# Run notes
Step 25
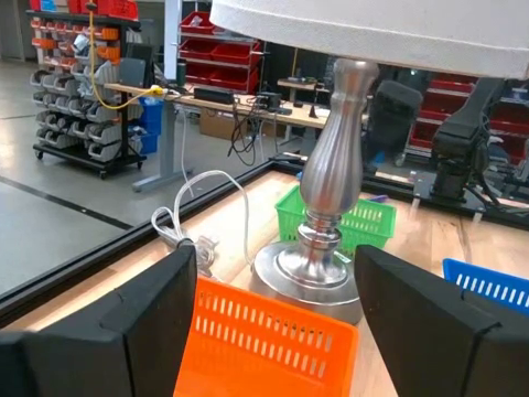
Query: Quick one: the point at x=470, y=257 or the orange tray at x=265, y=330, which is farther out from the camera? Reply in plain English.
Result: Between the point at x=470, y=257 and the orange tray at x=265, y=330, the one that lies farther from the camera is the point at x=470, y=257.
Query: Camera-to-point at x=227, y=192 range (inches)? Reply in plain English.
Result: The distance between the lens and the point at x=227, y=192 is 24.6 in.
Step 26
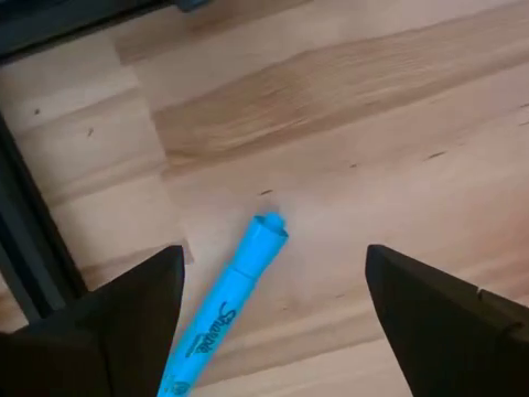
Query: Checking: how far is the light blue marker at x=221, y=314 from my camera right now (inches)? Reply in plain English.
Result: From where the picture was taken, the light blue marker at x=221, y=314 is about 6.1 in away.
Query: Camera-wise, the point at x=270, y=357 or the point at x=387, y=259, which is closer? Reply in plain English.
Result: Comparing how far the point at x=270, y=357 and the point at x=387, y=259 are from the camera, the nearer is the point at x=387, y=259.
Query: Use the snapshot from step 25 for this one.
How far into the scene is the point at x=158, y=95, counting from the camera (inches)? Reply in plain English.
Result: The point at x=158, y=95 lies at roughly 83.0 in from the camera.
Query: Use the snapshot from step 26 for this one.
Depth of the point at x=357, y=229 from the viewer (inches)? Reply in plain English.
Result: The point at x=357, y=229 has a depth from the camera of 6.6 in.
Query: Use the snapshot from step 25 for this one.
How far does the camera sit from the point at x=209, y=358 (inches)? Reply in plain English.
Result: Relative to the camera, the point at x=209, y=358 sits at a depth of 11.7 in.
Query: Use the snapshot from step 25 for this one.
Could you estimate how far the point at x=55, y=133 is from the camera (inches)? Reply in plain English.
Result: Relative to the camera, the point at x=55, y=133 sits at a depth of 108.9 in.
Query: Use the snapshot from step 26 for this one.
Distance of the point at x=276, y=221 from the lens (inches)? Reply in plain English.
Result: Along the camera's viewing axis, the point at x=276, y=221 is 6.0 in out.
